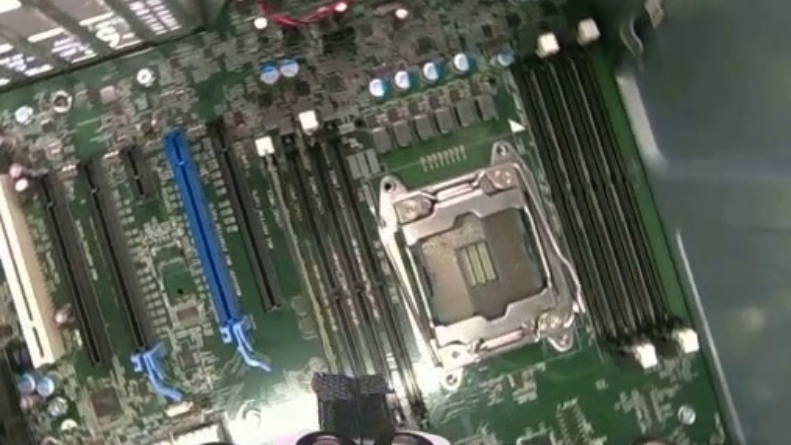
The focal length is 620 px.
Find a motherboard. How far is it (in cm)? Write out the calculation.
Pixel: (231, 214)
Edges: (11, 376), (643, 175)
Apparent size = sqrt((643 - 11)^2 + (376 - 175)^2) = 663 px
Actual size: about 31.2 cm
Depth = focal length * actual size / apparent size = 620 * 31.2 / 663 = 29.2 cm
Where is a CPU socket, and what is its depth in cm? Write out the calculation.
Pixel: (487, 277)
Edges: (402, 291), (555, 232)
Apparent size = sqrt((555 - 402)^2 + (291 - 232)^2) = 164 px
Actual size: about 7.7 cm
Depth = focal length * actual size / apparent size = 620 * 7.7 / 164 = 29.1 cm
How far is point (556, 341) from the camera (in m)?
0.290
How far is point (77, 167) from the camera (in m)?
0.280
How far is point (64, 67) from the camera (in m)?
0.283
